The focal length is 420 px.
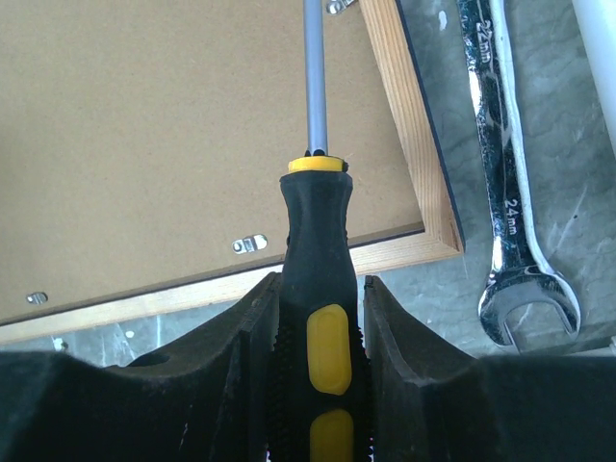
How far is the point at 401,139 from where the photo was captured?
188 millimetres

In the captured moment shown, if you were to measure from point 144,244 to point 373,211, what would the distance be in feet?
0.500

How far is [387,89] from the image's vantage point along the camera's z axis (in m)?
0.186

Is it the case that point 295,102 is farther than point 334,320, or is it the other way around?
point 295,102

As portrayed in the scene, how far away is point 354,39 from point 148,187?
0.150 metres

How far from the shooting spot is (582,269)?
19.1 cm

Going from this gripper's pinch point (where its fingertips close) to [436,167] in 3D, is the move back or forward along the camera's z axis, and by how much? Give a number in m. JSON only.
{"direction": "forward", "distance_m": 0.036}

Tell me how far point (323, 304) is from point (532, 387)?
0.087 metres

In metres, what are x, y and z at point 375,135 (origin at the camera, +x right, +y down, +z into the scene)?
(0.035, -0.049, 0.210)

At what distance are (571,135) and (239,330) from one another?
170 millimetres

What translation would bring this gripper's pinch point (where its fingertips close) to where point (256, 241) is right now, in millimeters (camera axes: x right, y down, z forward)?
(-36, -12, 98)

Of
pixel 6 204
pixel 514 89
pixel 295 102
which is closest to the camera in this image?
pixel 514 89

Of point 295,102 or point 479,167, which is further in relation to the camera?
point 295,102

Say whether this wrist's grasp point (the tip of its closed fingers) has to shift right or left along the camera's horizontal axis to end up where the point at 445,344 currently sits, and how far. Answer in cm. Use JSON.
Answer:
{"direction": "right", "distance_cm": 2.2}

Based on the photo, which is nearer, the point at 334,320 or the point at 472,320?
the point at 334,320

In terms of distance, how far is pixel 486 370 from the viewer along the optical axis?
3.2 centimetres

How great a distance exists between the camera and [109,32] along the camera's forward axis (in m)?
0.241

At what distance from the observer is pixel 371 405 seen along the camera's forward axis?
110 mm

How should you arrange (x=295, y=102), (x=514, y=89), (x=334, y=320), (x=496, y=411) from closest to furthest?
(x=496, y=411) < (x=334, y=320) < (x=514, y=89) < (x=295, y=102)

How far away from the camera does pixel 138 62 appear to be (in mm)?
240

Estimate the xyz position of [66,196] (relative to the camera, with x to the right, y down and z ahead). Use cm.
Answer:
(-16.0, -2.3, 29.0)

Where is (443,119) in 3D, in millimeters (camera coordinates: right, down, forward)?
(65, -54, 196)

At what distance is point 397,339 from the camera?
0.279 ft

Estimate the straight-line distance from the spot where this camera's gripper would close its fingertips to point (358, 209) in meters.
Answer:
0.084

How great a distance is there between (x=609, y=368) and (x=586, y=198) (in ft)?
0.608

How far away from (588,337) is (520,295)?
0.042m

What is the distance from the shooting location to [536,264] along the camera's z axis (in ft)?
0.631
